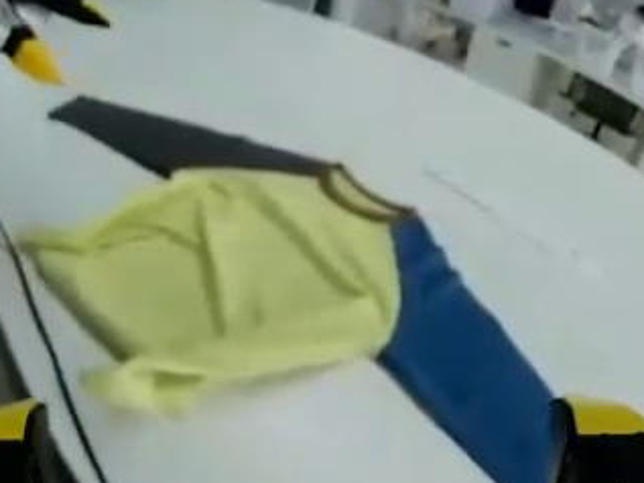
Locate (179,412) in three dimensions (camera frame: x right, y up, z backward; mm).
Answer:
(-104, -129, -291)

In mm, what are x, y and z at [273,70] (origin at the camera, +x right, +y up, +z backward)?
(-101, 361, -853)

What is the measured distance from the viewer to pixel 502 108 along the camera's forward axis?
0.945 meters

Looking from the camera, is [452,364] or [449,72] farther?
[449,72]

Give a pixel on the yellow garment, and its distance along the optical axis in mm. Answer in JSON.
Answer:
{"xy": [232, 268], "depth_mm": 401}

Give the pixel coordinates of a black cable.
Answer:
[37,319]

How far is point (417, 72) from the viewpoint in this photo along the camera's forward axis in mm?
1027

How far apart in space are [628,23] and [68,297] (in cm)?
632.6

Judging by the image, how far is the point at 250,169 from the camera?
1.801 ft

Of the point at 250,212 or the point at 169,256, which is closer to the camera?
the point at 169,256

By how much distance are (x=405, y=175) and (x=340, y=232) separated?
18.6 centimetres

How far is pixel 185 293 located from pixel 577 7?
6955mm

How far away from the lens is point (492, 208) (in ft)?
1.926

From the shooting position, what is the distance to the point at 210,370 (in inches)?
11.60

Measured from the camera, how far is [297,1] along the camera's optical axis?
9.049ft

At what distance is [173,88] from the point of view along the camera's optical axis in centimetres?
71.0

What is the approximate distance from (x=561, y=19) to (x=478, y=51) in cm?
386.1

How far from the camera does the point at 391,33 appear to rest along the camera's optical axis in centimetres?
305.9

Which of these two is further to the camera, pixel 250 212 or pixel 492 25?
pixel 492 25
